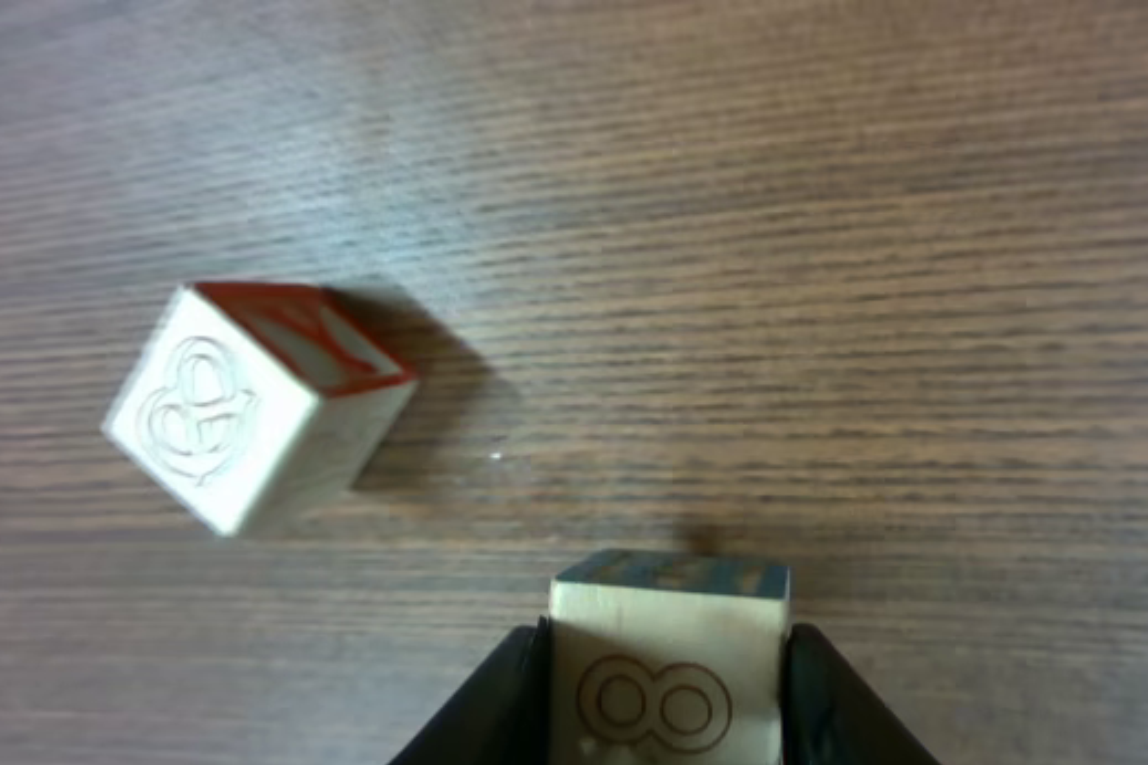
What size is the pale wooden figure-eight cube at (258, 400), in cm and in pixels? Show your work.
True size ~ 4.1 cm
Endpoints: (162, 318), (350, 480)
Apparent size = sqrt((350 - 162)**2 + (480 - 318)**2) = 248 px
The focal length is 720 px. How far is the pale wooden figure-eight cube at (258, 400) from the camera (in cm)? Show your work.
Depth = focal length * true size / apparent size = 720 * 4.1 / 248 = 11.9 cm
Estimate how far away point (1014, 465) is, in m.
0.118
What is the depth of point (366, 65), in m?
0.131
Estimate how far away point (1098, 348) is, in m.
0.113
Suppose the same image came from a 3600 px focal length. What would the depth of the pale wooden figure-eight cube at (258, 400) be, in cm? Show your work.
Depth = focal length * true size / apparent size = 3600 * 4.1 / 248 = 59.5 cm
